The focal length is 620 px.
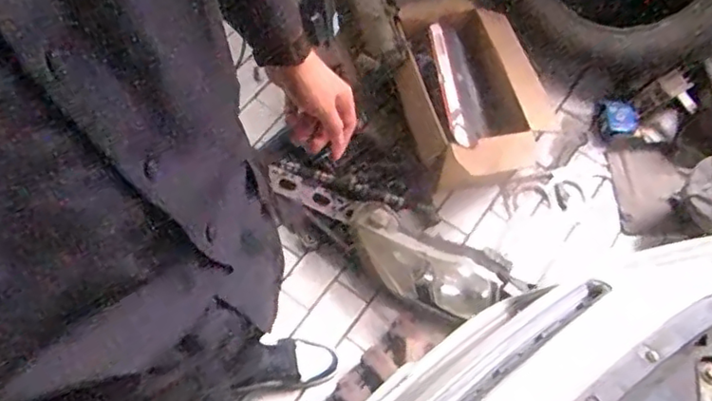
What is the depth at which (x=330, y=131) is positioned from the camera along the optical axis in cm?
71.5

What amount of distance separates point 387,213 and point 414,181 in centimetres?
15.4

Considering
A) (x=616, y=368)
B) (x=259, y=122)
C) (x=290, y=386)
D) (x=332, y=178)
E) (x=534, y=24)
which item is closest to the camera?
(x=616, y=368)

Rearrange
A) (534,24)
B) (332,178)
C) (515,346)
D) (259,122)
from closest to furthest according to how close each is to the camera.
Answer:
(515,346) < (259,122) < (332,178) < (534,24)

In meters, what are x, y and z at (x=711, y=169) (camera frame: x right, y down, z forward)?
(0.816, -0.071, 1.416)

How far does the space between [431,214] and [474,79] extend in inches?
13.60

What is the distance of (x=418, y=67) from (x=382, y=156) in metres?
0.234

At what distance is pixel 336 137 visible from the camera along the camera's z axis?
2.365ft

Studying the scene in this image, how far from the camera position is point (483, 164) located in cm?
137.4

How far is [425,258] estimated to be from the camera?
4.458ft

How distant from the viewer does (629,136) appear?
5.360ft

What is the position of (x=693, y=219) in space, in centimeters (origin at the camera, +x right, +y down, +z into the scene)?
(79.7, 4.4, 145.8)

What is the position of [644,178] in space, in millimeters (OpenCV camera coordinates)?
(749, -58, 1605)

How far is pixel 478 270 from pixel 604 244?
41.2cm

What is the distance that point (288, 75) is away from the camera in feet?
2.206

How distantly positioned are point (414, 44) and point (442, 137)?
259 millimetres

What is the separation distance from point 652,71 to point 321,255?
1.060 meters

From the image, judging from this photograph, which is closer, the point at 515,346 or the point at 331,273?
the point at 515,346

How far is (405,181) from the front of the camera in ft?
4.997

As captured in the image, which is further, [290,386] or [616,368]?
[290,386]

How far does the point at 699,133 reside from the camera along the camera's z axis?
1.608 metres

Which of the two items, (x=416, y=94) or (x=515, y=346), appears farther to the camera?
(x=416, y=94)

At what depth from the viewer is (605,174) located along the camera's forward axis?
1.653 meters
